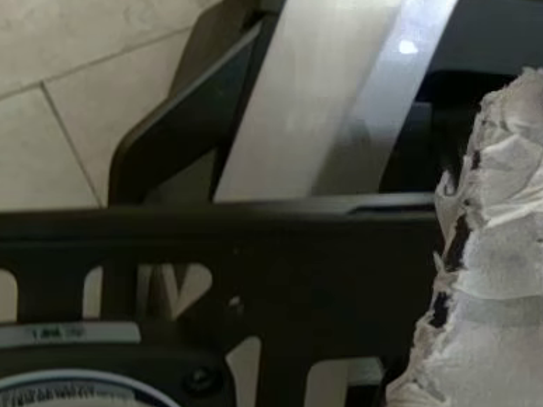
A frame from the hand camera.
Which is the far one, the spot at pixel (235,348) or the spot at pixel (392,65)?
spot at pixel (392,65)
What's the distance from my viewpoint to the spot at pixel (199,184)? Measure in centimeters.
52.8
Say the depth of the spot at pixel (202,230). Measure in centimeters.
27.6
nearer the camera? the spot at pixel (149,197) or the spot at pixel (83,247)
spot at pixel (83,247)
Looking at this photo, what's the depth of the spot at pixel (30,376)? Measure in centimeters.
26.0
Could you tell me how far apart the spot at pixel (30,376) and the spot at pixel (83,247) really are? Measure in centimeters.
3.6
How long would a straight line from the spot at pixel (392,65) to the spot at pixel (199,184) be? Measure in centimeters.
12.7
